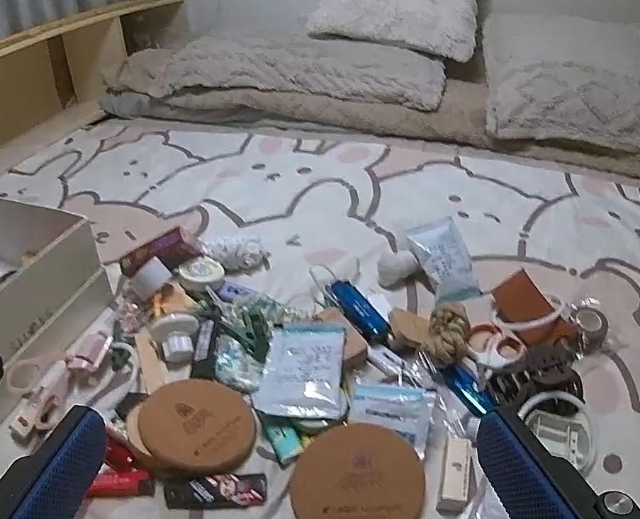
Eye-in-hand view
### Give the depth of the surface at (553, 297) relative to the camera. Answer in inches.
Depth: 17.2 inches.

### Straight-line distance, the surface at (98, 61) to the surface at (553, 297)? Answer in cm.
I'd say 127.6 centimetres.

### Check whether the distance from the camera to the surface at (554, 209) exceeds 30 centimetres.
Yep

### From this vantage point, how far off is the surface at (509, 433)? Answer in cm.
It's about 9.4 centimetres away.

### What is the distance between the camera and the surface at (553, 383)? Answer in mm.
About 315 millimetres from the camera.

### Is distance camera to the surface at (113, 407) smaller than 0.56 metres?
Yep

